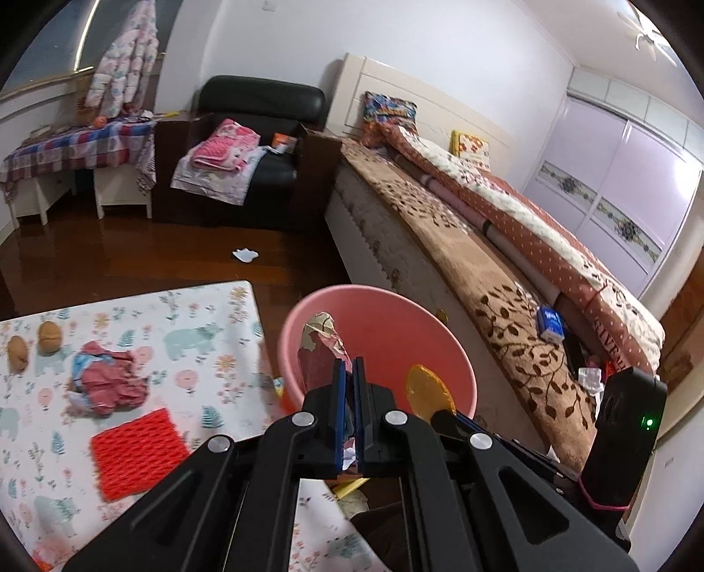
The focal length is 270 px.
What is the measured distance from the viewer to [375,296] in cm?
35.7

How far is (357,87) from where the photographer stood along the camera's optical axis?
1.390 m

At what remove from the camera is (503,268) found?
2.019 feet

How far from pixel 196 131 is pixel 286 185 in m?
0.559

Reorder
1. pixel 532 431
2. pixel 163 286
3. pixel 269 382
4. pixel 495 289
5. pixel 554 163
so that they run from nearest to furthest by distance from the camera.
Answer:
pixel 269 382 < pixel 532 431 < pixel 495 289 < pixel 163 286 < pixel 554 163

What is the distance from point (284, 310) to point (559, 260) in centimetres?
90.0

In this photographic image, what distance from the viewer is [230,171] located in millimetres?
1028

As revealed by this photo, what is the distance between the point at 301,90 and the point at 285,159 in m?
0.635

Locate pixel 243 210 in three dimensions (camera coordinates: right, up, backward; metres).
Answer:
(-0.524, 0.433, -1.213)

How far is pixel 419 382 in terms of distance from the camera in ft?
0.597

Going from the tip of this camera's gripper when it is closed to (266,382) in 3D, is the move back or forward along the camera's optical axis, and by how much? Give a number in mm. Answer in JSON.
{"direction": "forward", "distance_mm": 111}

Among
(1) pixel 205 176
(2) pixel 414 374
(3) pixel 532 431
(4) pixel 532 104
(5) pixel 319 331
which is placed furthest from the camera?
(4) pixel 532 104

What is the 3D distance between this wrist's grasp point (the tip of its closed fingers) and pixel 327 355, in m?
0.018

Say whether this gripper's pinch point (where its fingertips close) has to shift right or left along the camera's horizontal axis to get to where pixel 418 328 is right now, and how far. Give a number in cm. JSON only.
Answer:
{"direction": "right", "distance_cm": 9.4}

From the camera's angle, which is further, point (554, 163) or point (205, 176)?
point (554, 163)

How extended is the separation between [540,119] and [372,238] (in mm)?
2651

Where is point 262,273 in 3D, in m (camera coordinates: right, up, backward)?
(-0.365, 0.104, -1.101)

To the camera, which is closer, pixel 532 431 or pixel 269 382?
pixel 269 382

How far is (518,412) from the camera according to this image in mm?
377

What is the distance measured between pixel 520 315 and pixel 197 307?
554mm

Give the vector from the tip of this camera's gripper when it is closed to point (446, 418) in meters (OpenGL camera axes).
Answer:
(0.068, -0.049, -0.039)

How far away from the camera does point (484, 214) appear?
0.765 metres

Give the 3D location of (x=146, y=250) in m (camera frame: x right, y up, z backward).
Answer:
(-0.938, 0.224, -0.980)

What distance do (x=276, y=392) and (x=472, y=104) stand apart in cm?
245.0

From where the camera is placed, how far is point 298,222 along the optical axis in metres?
1.353

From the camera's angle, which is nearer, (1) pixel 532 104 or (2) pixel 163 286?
(2) pixel 163 286

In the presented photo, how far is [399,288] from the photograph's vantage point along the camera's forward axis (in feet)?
2.503
